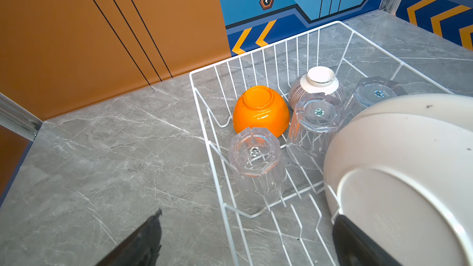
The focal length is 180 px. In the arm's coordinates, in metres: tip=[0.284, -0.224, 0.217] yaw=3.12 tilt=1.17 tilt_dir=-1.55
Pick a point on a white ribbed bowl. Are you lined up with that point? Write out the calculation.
White ribbed bowl: pixel (319, 81)
Spot straight below the gripper: (261, 263)
Gap right in the image ≈ 0.127 m
Gap up in the image ≈ 0.247 m
Image right, in the arm's axes = (cos(yaw), sin(yaw)) = (cos(3.12), sin(3.12)) = (-1.000, 0.022)
Image up, in the arm's axes = (-sin(yaw), cos(yaw)) = (-0.022, -1.000)
Move = gap right × image right + gap up × image up = 0.127 × (-1.000, 0.022) + 0.247 × (-0.022, -1.000) = (-0.132, -0.244) m
Target = tip + move = (0.284, -0.224) + (-0.132, -0.244) = (0.152, -0.468) m
Distance to move = √((-0.132)² + (-0.244)²) = 0.277 m
Lined up (within 0.02 m)? 0.277 ≥ 0.02, so no
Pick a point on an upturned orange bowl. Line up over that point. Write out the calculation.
Upturned orange bowl: pixel (259, 111)
Spot straight below the gripper: (261, 263)
Gap right in the image ≈ 0.013 m
Gap up in the image ≈ 0.196 m
Image right, in the arm's axes = (cos(yaw), sin(yaw)) = (cos(3.12), sin(3.12)) = (-1.000, 0.022)
Image up, in the arm's axes = (-sin(yaw), cos(yaw)) = (-0.022, -1.000)
Move = gap right × image right + gap up × image up = 0.013 × (-1.000, 0.022) + 0.196 × (-0.022, -1.000) = (-0.017, -0.196) m
Target = tip + move = (0.284, -0.224) + (-0.017, -0.196) = (0.267, -0.420) m
Distance to move = √((-0.017)² + (-0.196)²) = 0.197 m
Already lined up (within 0.02 m)? 0.197 ≥ 0.02, so no
